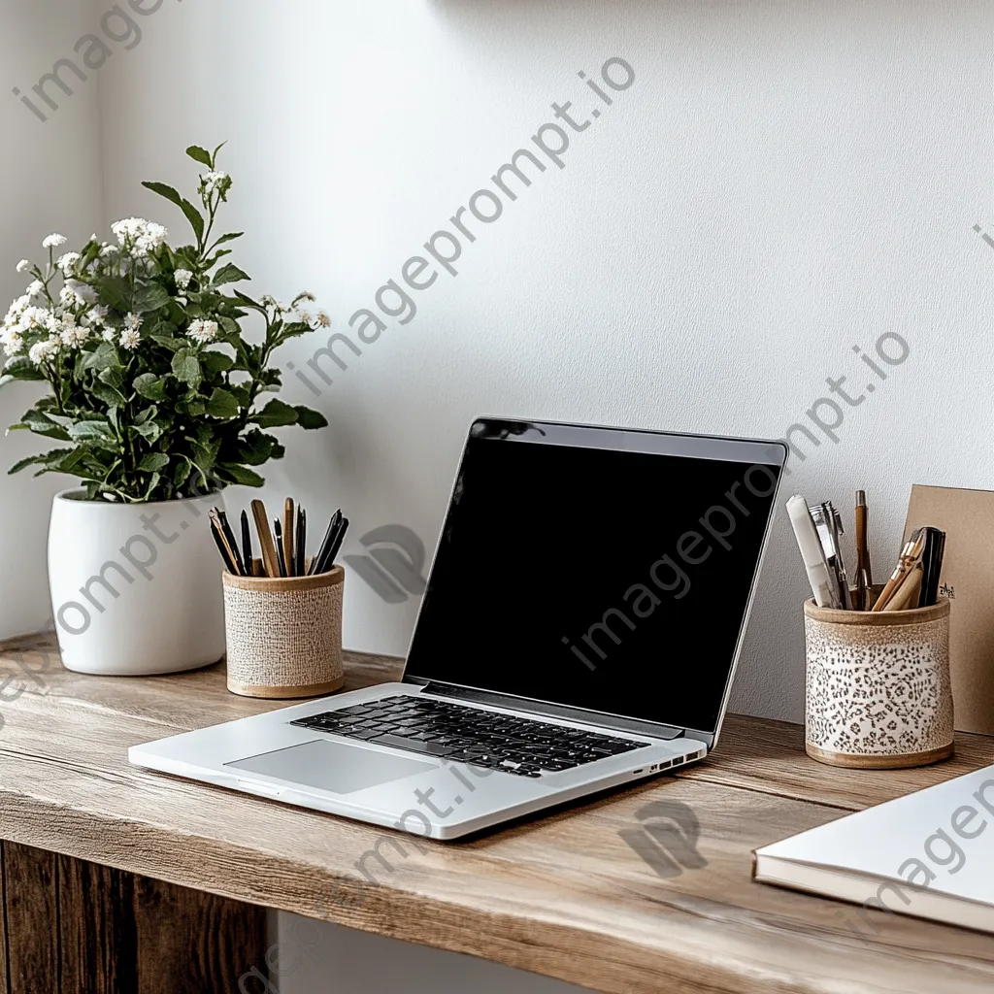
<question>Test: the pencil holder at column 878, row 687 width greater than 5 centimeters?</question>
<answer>Yes</answer>
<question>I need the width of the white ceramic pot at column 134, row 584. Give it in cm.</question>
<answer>Approximately 16.7 centimeters.</answer>
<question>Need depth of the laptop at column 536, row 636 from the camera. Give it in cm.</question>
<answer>Somewhere near 147.2 centimeters.</answer>
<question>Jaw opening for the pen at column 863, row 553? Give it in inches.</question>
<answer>The pen at column 863, row 553: about 0.3 inches.</answer>
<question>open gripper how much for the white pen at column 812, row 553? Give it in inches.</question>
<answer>Probably around 0.6 inches.</answer>
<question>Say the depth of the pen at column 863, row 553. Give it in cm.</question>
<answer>139.2 centimeters, roughly.</answer>
